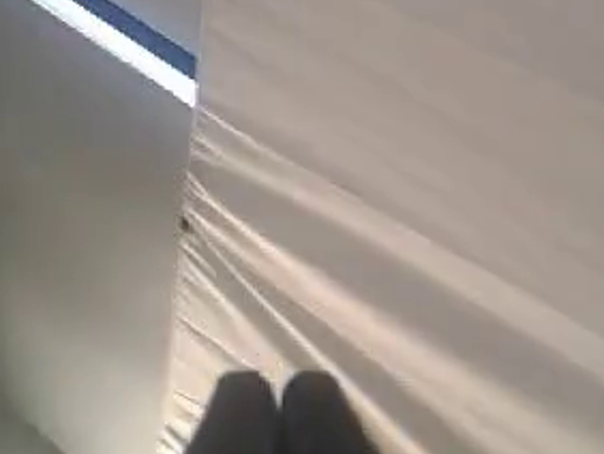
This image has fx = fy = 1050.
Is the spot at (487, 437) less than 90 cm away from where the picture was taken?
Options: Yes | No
No

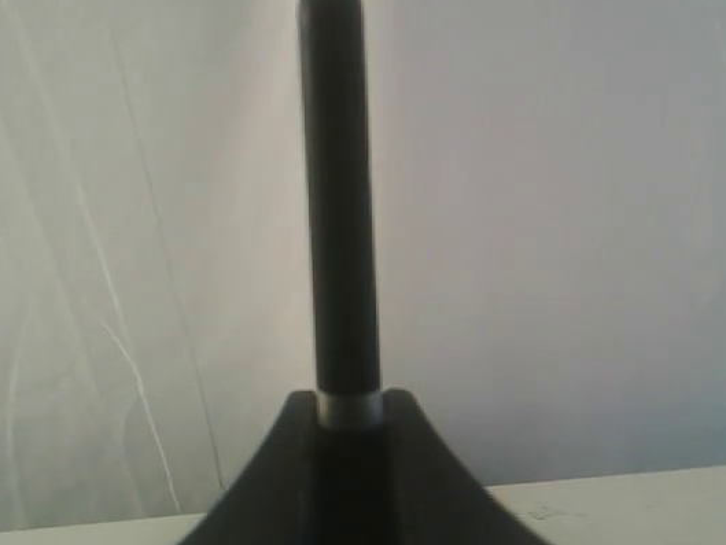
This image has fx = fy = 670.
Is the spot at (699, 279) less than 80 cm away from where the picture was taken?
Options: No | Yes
Yes

